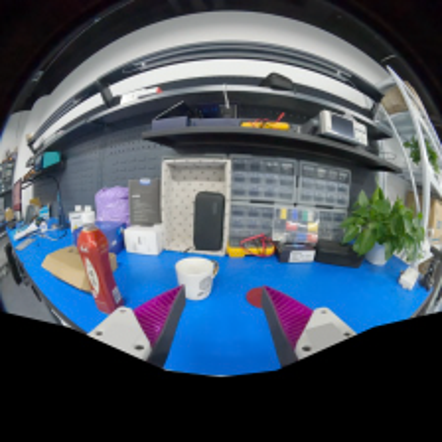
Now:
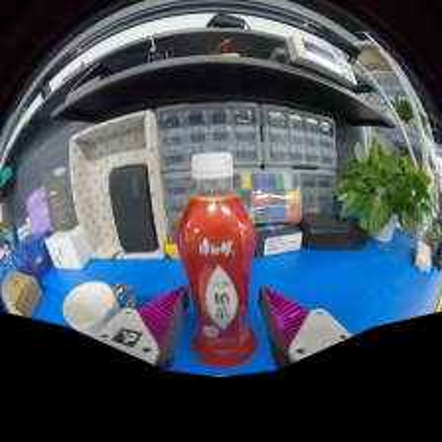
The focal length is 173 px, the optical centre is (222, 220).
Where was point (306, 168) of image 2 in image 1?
[325, 207]
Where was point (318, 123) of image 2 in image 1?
[338, 174]
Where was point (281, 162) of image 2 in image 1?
[308, 202]
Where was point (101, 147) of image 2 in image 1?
[185, 172]
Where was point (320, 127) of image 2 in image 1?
[339, 177]
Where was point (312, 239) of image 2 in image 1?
[322, 256]
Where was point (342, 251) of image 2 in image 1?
[341, 267]
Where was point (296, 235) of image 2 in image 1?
[311, 252]
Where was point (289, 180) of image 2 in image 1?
[311, 215]
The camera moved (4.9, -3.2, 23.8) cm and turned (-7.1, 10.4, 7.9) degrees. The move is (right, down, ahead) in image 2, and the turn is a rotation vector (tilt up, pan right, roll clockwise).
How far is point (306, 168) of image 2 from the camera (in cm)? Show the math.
Same point in image 1: (325, 207)
Lens distortion: too large to triangulate
Estimated depth ~ 47.0 cm
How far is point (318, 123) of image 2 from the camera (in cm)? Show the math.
Same point in image 1: (338, 174)
Lens distortion: too large to triangulate
Estimated depth ~ 42.0 cm
